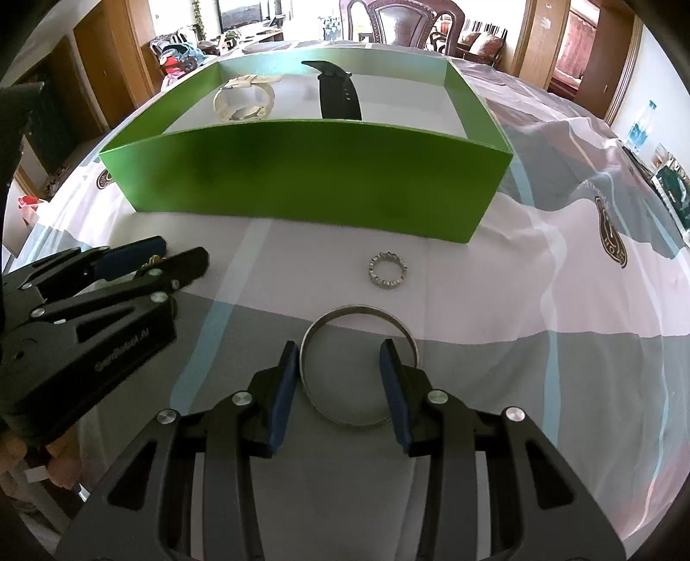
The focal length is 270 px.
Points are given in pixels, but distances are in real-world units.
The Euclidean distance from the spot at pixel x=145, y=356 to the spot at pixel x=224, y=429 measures 38 mm.
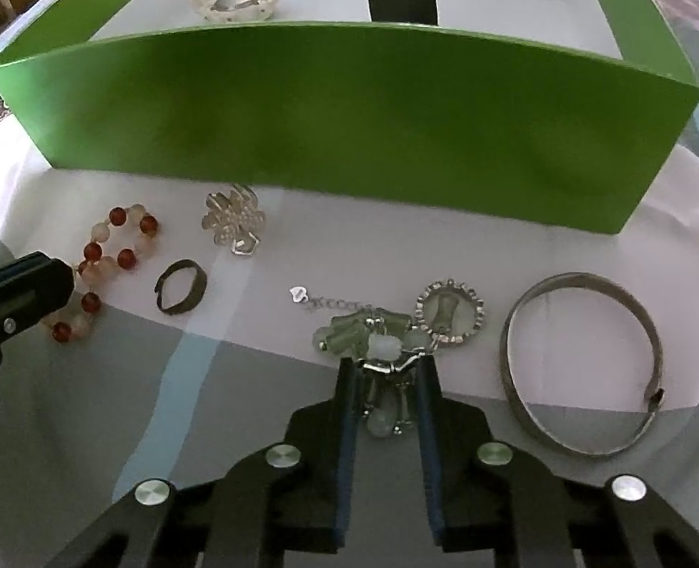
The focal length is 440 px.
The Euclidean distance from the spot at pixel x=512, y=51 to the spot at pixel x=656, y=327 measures 106 mm.
